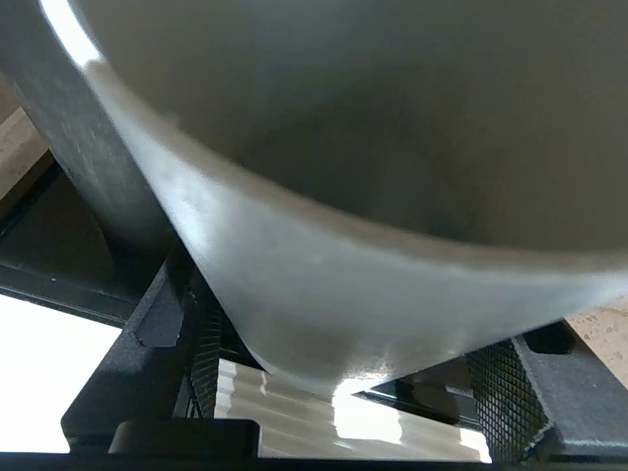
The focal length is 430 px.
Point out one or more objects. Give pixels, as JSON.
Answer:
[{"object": "cup", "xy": [342, 195]}]

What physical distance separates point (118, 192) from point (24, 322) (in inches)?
2.26

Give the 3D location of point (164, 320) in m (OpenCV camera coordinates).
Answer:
(-0.030, 0.017, 0.085)

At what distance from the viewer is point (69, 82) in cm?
9.3

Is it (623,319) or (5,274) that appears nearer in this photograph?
(5,274)

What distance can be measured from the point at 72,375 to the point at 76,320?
19mm

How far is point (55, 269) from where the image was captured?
15.0 cm

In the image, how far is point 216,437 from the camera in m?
0.06

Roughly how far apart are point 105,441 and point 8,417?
0.269 ft

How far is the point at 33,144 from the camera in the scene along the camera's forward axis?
8.90 inches

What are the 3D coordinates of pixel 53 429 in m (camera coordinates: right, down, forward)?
(-0.075, 0.056, 0.119)

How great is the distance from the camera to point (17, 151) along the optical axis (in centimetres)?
22.1

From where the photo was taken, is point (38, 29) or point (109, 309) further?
point (109, 309)

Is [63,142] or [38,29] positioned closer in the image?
[38,29]

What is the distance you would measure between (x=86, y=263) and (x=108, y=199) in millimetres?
38

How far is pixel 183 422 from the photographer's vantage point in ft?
0.21

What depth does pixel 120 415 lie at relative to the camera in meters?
0.07

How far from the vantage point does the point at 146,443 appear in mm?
60
